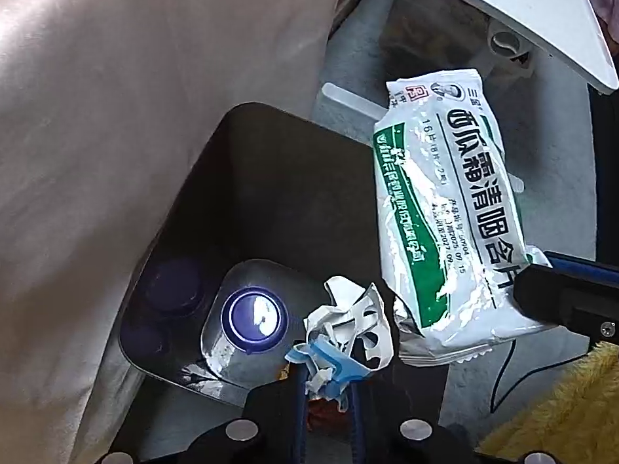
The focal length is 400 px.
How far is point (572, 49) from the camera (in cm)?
38.6
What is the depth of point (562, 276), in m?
0.114
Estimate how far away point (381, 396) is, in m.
0.092
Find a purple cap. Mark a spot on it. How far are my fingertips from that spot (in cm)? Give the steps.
Where the fingertips would meet: at (329, 356), depth ≈ 13.1 cm
Purple cap: at (253, 312), depth ≈ 43.5 cm
Forward = object depth − fingertip depth = 43.5 − 13.1 = 30.4 cm
Right of the fingertips ≈ -8.3 cm
Down from the fingertips ≈ 3.3 cm
Total distance = √(forward² + right² + down²) = √(30.4² + (-8.3)² + 3.3²) = 31.7 cm
